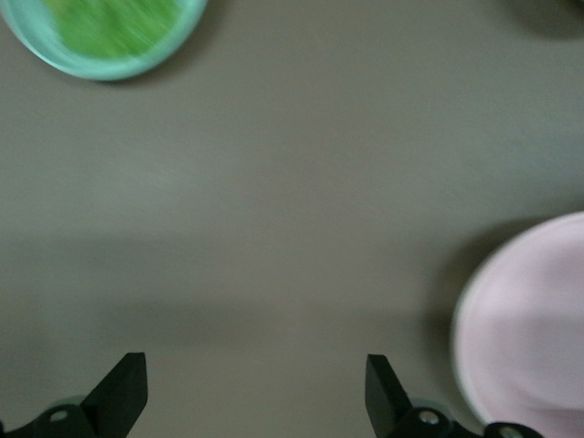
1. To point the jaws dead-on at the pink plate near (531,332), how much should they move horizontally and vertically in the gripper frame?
Right by 21.3 cm, down by 2.8 cm
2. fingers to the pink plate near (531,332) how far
Approx. 25.2 cm
